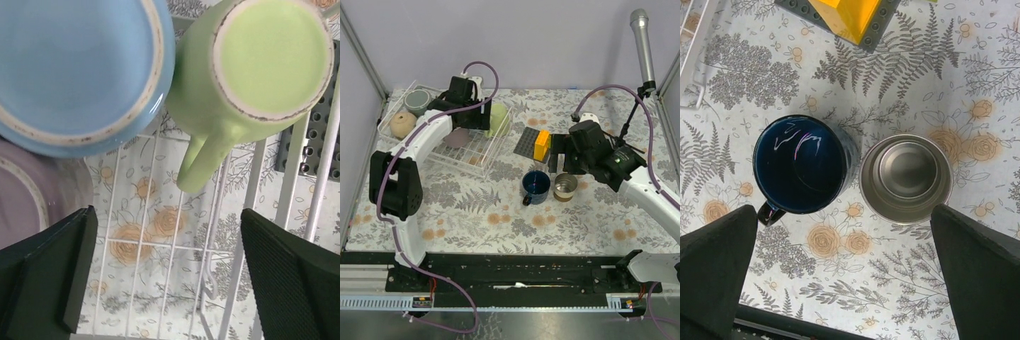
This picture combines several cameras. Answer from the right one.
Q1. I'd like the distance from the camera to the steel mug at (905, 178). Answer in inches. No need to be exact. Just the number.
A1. 13

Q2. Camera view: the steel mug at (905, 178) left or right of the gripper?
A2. right

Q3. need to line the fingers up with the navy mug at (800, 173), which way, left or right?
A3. left

